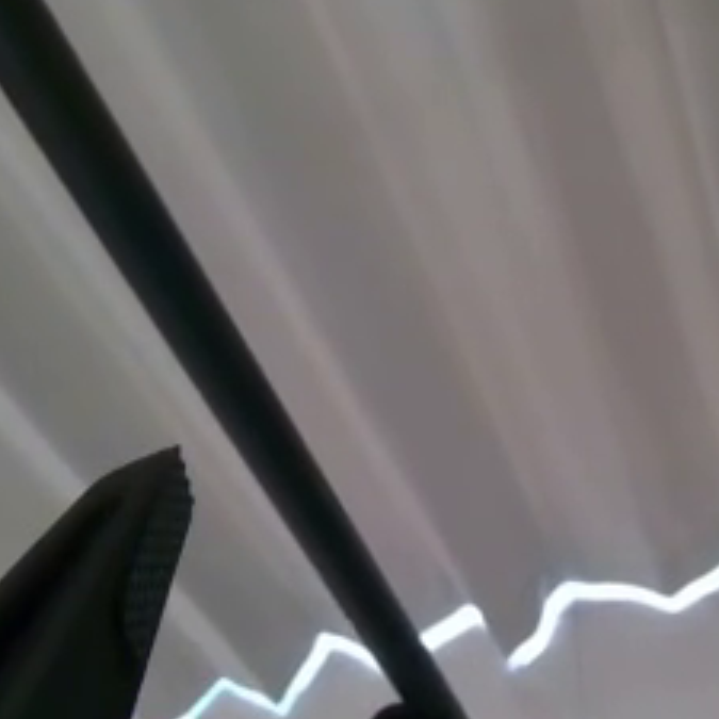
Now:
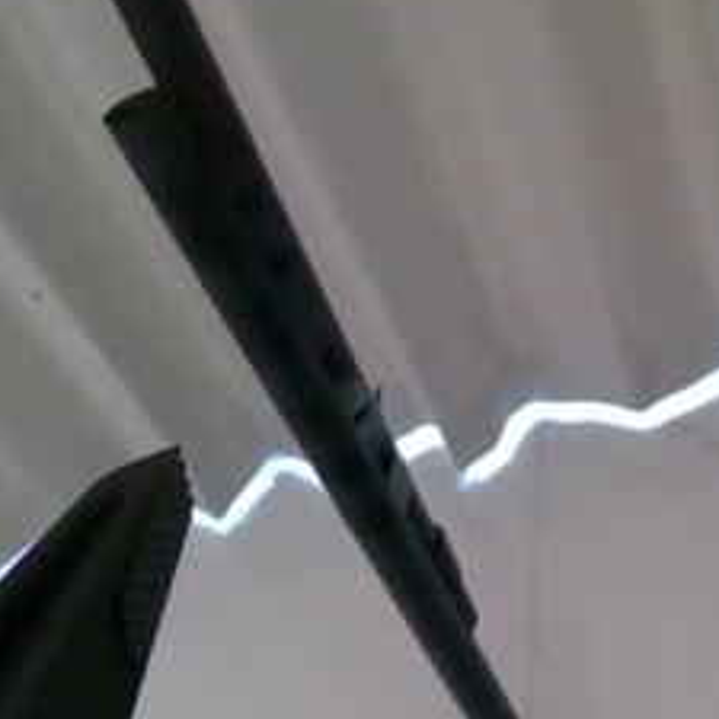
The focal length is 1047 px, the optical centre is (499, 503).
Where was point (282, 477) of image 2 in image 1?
[335, 656]
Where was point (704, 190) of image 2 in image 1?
out of view
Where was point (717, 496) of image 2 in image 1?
out of view
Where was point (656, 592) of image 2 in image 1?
out of view
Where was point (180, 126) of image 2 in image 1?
out of view
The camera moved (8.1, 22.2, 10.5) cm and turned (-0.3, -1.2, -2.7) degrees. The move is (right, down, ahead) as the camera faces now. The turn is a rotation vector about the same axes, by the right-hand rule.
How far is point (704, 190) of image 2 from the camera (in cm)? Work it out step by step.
Same point in image 1: out of view, so can't triangulate
Depth: about 111.0 cm
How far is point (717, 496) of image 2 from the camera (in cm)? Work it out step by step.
Same point in image 1: out of view, so can't triangulate
Depth: about 114.9 cm
